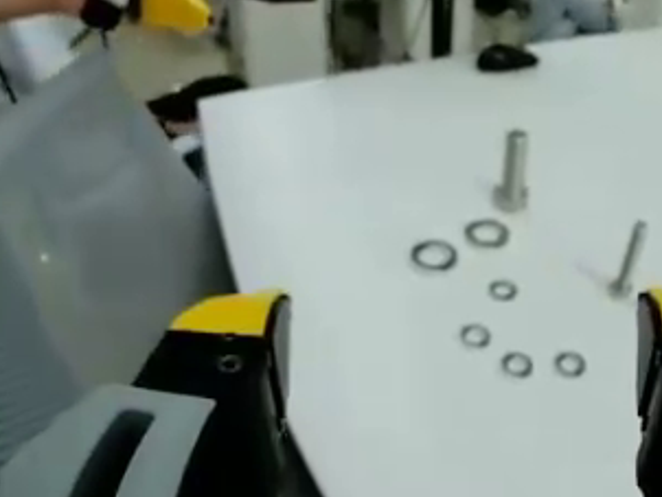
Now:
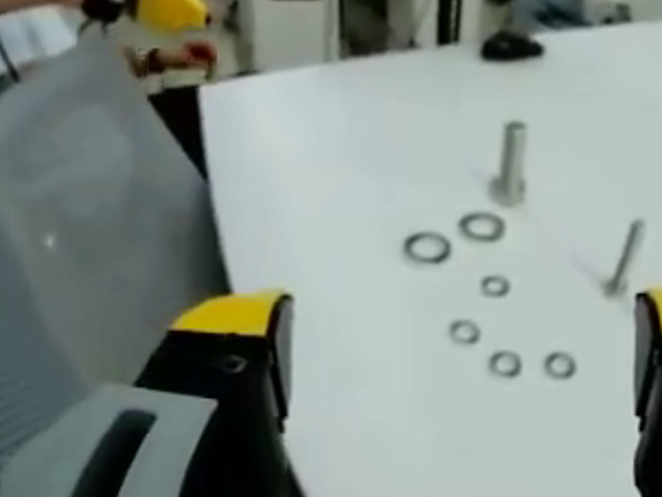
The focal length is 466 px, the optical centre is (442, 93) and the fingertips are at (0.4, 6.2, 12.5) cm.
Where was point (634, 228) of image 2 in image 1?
[636, 230]
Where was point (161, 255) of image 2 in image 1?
[165, 266]
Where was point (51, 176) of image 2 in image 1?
[55, 190]
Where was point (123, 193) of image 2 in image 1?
[126, 206]
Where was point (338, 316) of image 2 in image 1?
[346, 324]
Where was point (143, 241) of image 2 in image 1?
[147, 254]
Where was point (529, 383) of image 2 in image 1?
[539, 382]
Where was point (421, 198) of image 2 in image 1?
[425, 207]
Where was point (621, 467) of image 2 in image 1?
[623, 466]
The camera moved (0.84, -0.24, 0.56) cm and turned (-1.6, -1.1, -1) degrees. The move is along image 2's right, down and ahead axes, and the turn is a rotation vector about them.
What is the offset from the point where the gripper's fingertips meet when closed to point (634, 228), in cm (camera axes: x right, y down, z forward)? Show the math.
Same point in image 1: (636, 230)
Lens distortion: too large to triangulate
Depth ≈ 26.0 cm
Right of the camera ≈ 11.7 cm
Down from the camera ≈ 8.3 cm
From the fingertips = (right, down, depth) - fingertips = (11.7, 8.3, 26.0) - (0.4, 6.2, 12.5) = (11.3, 2.1, 13.5) cm
Between the fingers? no
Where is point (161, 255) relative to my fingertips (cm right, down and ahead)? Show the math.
Same point in image 1: (165, 266)
Lens distortion: too large to triangulate
Depth ≈ 27.1 cm
Right of the camera ≈ -19.9 cm
Down from the camera ≈ 11.4 cm
From the fingertips = (right, down, depth) - fingertips = (-19.9, 11.4, 27.1) - (0.4, 6.2, 12.5) = (-20.3, 5.2, 14.6) cm
Between the fingers? no
